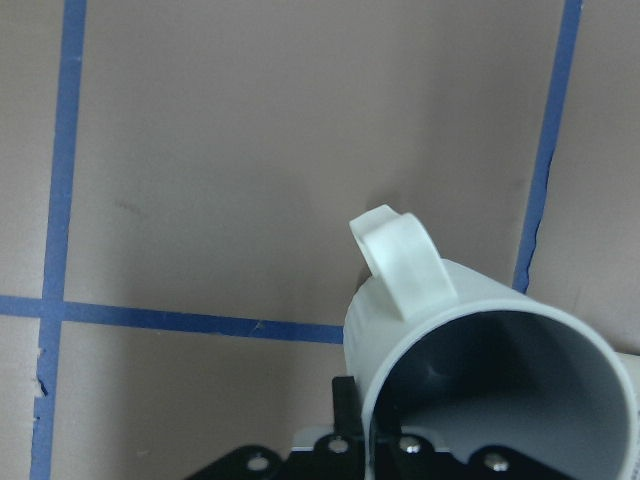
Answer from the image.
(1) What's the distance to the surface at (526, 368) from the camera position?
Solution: 19.1 centimeters
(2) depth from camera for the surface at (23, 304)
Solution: 22.7 centimeters
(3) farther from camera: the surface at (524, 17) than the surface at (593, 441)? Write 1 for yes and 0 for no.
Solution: 1
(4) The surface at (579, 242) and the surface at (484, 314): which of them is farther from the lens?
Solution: the surface at (579, 242)
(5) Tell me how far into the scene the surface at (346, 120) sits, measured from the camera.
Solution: 23.2 centimeters
